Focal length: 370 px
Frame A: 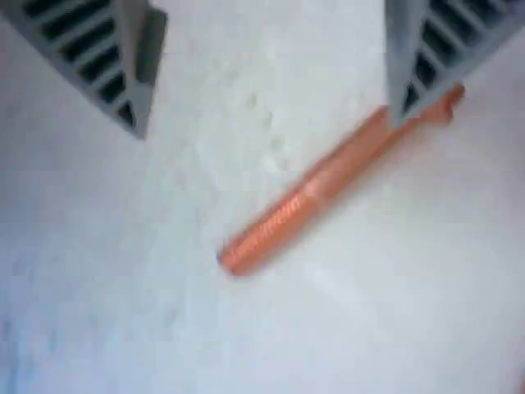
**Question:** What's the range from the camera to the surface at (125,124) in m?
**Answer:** 0.092

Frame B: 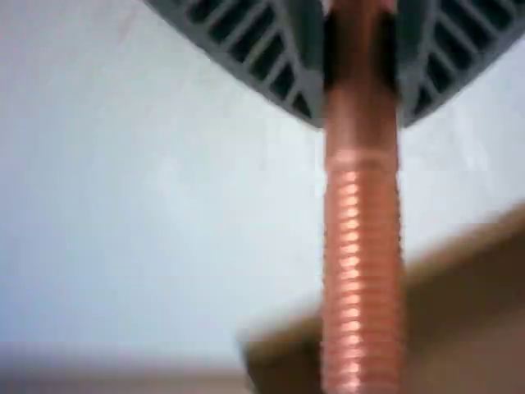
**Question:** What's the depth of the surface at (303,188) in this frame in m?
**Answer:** 0.241

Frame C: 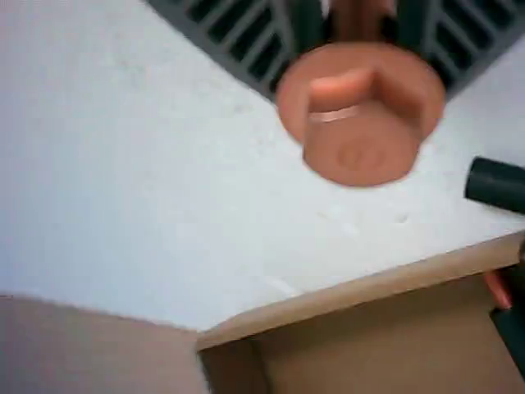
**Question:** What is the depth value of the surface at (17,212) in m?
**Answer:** 0.253

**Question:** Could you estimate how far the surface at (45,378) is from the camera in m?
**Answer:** 0.242

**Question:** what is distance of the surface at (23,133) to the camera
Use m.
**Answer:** 0.260

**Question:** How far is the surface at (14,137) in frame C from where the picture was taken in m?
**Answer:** 0.258

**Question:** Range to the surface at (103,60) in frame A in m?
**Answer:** 0.079

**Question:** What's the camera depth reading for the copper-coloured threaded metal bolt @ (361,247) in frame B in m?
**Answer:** 0.080

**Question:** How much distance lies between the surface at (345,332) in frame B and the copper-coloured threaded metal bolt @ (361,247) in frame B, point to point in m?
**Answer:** 0.018

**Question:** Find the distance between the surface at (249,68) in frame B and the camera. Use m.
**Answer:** 0.075

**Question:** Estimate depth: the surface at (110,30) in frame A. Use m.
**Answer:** 0.073

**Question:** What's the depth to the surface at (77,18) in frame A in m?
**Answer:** 0.070

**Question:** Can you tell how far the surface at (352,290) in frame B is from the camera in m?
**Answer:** 0.080

